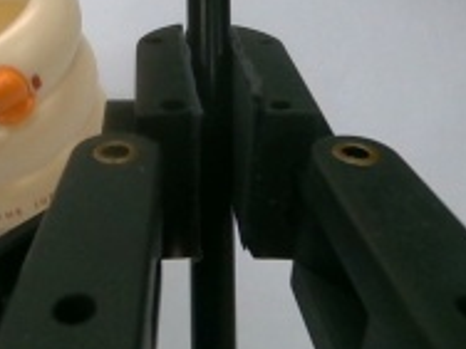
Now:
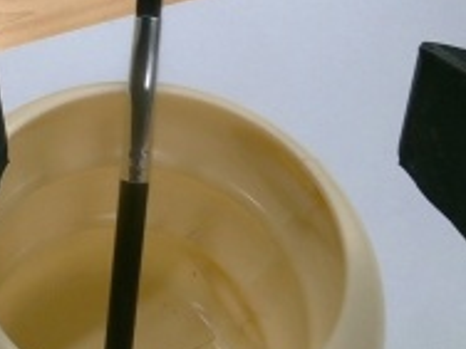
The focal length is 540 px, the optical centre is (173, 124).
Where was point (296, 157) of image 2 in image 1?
out of view
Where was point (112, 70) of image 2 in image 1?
out of view
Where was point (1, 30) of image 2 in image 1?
out of view
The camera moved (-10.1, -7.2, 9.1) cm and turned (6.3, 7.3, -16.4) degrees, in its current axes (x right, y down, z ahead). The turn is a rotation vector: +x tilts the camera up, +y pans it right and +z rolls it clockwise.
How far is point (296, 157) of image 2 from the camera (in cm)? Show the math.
Match in image 1: out of view, so can't triangulate
Estimated depth ≈ 13.3 cm
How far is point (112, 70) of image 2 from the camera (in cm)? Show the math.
Match in image 1: out of view, so can't triangulate
Estimated depth ≈ 30.1 cm
